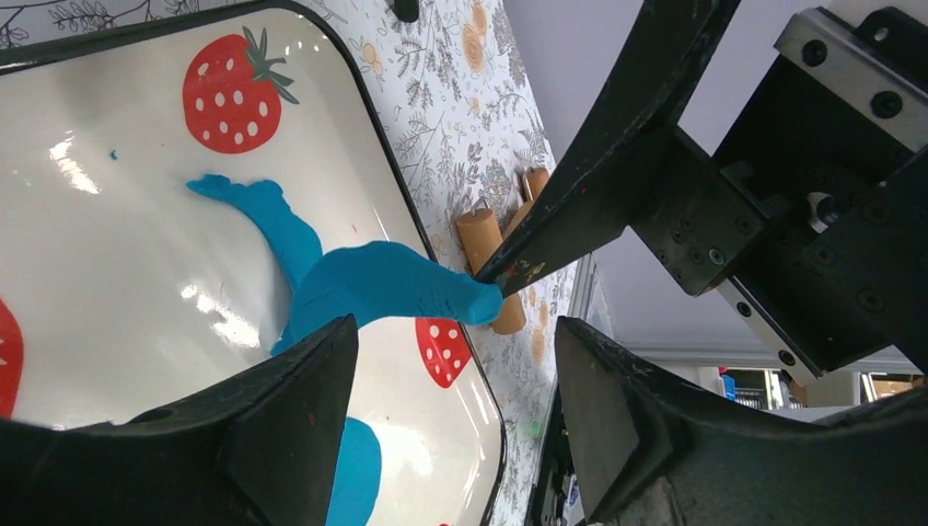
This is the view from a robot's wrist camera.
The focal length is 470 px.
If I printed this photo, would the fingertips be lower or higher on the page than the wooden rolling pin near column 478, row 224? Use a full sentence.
In the photo, the fingertips appear lower than the wooden rolling pin near column 478, row 224.
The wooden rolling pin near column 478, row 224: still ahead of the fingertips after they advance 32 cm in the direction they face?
no
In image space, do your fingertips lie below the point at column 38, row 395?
No.
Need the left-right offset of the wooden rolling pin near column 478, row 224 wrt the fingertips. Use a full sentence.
Taken left-right from the claw, the wooden rolling pin near column 478, row 224 is located 1.1 cm to the right.
